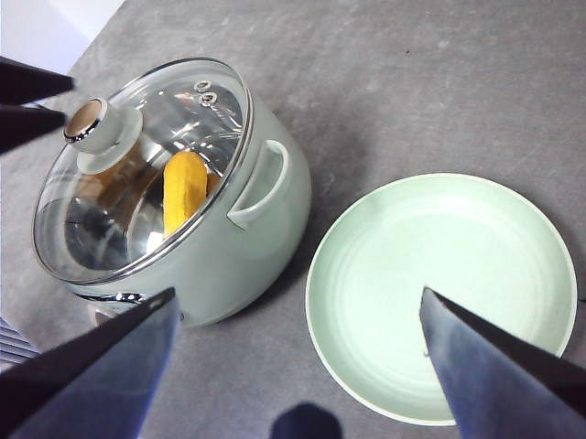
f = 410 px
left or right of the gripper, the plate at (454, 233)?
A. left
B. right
B.
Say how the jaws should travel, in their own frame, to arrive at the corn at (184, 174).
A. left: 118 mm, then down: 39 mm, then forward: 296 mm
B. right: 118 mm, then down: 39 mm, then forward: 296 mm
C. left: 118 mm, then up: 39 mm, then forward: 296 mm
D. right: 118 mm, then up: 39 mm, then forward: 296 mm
A.
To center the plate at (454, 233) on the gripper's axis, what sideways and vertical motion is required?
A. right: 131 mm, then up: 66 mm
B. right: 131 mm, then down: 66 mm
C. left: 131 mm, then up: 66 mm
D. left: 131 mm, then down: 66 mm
B.
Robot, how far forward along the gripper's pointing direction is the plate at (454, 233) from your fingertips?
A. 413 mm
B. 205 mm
B.
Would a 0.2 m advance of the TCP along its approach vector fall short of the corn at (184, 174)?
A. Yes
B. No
A.
